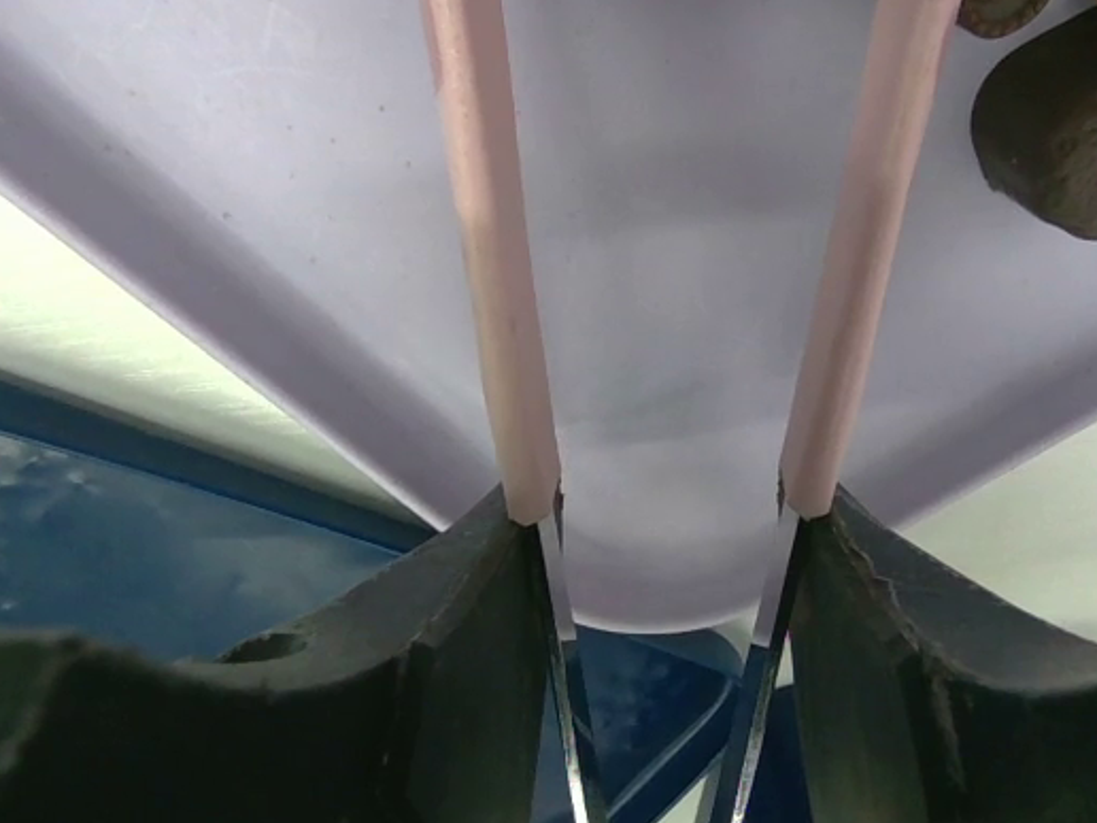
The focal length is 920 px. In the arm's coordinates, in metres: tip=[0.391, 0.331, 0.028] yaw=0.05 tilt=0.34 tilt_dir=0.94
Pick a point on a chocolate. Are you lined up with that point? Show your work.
Chocolate: pixel (1091, 109)
Where the gripper would land: (651, 419)
Offset right in the picture ≈ 0.058 m
Offset up in the picture ≈ 0.058 m
Picture right, in the arm's axes = (cos(yaw), sin(yaw)) = (cos(0.05), sin(0.05)) = (0.999, 0.050)
Picture up, in the arm's axes = (-sin(yaw), cos(yaw)) = (-0.050, 0.999)
Move = offset right × picture right + offset up × picture up = 0.058 × (0.999, 0.050) + 0.058 × (-0.050, 0.999) = (0.055, 0.061) m
New position = tip + move = (0.391, 0.331) + (0.055, 0.061) = (0.446, 0.392) m
Distance to move = √(0.055² + 0.061²) = 0.082 m
Lined up (within 0.02 m)? 0.082 ≥ 0.02, so no
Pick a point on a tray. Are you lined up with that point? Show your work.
Tray: pixel (128, 20)
Where the gripper would land: (651, 419)
Offset right in the picture ≈ -0.062 m
Offset up in the picture ≈ 0.071 m
Picture right, in the arm's axes = (cos(yaw), sin(yaw)) = (cos(0.05), sin(0.05)) = (0.999, 0.050)
Picture up, in the arm's axes = (-sin(yaw), cos(yaw)) = (-0.050, 0.999)
Move = offset right × picture right + offset up × picture up = -0.062 × (0.999, 0.050) + 0.071 × (-0.050, 0.999) = (-0.065, 0.068) m
New position = tip + move = (0.391, 0.331) + (-0.065, 0.068) = (0.326, 0.399) m
Distance to move = √((-0.065)² + 0.068²) = 0.094 m
Lined up (within 0.02 m)? 0.094 ≥ 0.02, so no
